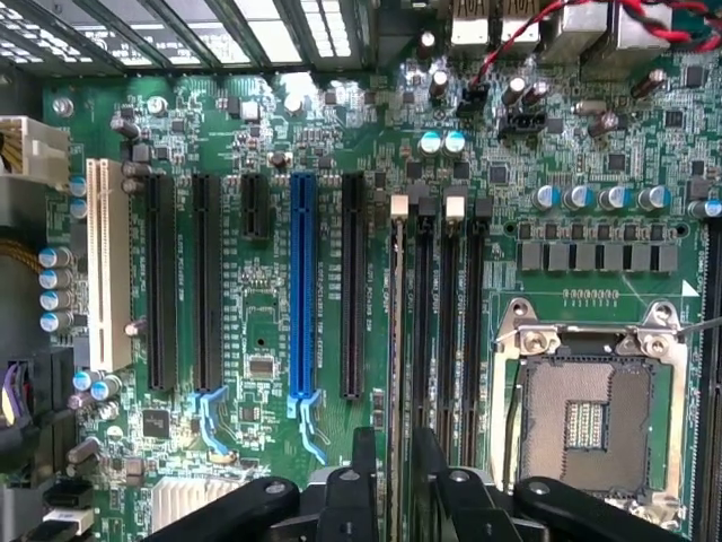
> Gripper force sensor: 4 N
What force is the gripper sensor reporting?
The gripper force sensor is reporting 4 N.
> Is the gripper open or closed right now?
The gripper is slightly open, with a gap between its two fingers.
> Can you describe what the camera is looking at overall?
The camera looks down at a green computer motherboard mounted in a case, crowded with slots, capacitors and small chips. Black gripper fingers reach in from the bottom edge, near a row of long upright slots. Some cables and metal parts show around the edges.
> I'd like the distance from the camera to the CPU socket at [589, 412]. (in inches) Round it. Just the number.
7
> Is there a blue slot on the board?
Yes, there is a long blue slot on the board.
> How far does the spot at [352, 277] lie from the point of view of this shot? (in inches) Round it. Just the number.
7
